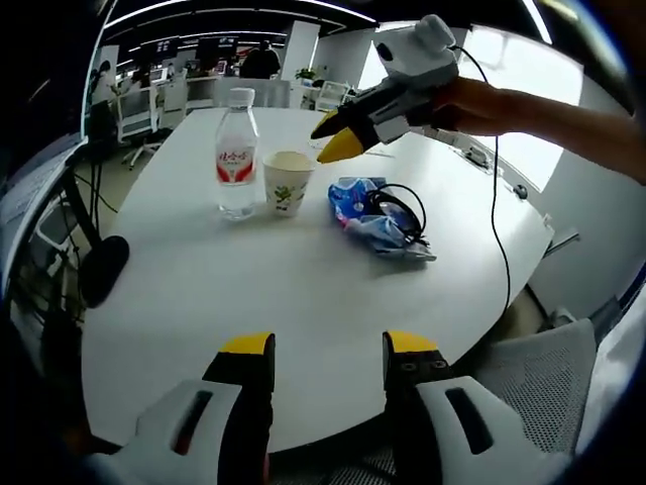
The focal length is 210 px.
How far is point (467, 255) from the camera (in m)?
0.350
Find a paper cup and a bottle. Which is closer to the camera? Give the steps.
Paper cup: at (286, 184), depth ≈ 26.3 cm
Bottle: at (236, 140), depth ≈ 20.2 cm
Depths: 20.2 < 26.3
Closer to the camera: bottle
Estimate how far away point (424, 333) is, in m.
0.213
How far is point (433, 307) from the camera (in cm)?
24.4
